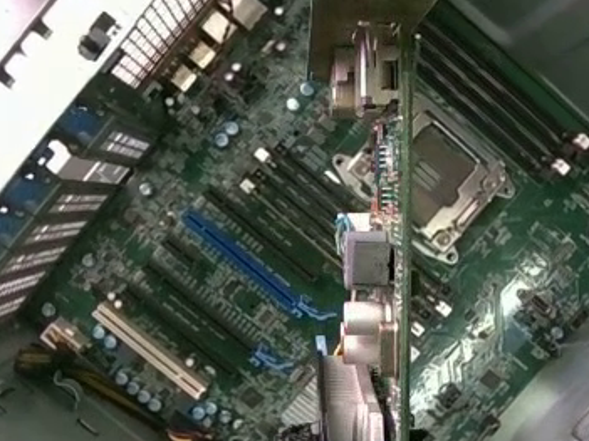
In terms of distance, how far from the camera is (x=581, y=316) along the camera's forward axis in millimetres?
423

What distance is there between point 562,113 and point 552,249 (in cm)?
8.7

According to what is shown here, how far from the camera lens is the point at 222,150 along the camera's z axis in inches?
16.64

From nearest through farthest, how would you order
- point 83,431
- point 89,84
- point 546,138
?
point 89,84 < point 83,431 < point 546,138

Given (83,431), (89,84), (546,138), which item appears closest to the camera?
(89,84)

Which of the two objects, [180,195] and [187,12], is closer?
[187,12]

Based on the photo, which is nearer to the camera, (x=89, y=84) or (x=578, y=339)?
(x=89, y=84)

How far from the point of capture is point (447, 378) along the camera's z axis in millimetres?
427

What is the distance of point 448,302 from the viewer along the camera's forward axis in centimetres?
42.3

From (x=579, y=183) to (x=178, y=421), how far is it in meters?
0.302

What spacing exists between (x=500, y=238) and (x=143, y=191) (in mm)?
231

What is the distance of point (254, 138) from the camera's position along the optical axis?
0.422m

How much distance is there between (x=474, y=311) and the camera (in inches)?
16.75

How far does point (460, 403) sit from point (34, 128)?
308 millimetres

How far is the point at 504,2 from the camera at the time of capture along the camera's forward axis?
0.375 metres

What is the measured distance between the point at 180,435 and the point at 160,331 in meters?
0.069

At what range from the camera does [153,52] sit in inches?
14.53

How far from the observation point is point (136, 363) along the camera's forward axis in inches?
16.72

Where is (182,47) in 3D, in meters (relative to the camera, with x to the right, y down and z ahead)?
(-0.066, -0.101, 0.399)

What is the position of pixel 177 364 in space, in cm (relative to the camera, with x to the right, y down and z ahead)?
(-7.4, 9.1, 41.5)

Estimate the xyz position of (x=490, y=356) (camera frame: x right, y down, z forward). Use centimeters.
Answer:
(12.9, 9.0, 42.6)

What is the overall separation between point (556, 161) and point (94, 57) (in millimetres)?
279

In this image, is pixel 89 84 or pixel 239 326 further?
pixel 239 326
